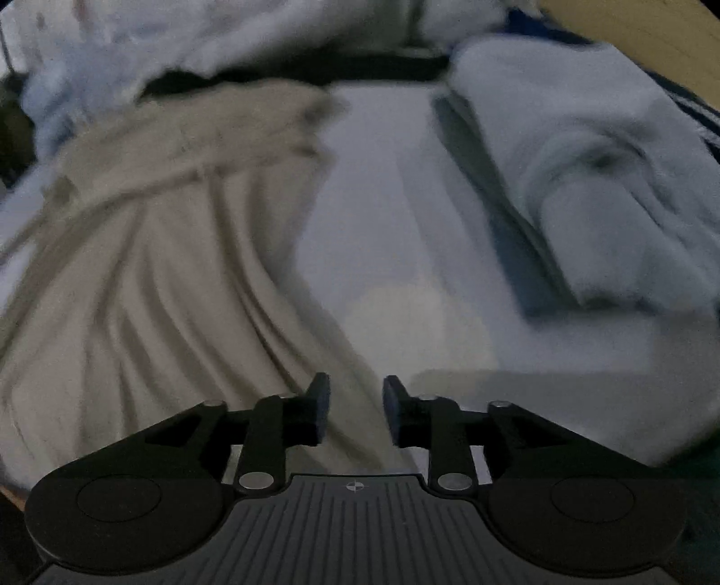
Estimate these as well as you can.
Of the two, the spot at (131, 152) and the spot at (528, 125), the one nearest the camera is the spot at (528, 125).
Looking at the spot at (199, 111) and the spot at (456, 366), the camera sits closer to the spot at (456, 366).
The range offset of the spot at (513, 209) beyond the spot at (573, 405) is 71mm.
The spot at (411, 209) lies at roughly 283mm from the camera.
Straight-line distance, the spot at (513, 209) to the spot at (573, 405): 151mm.
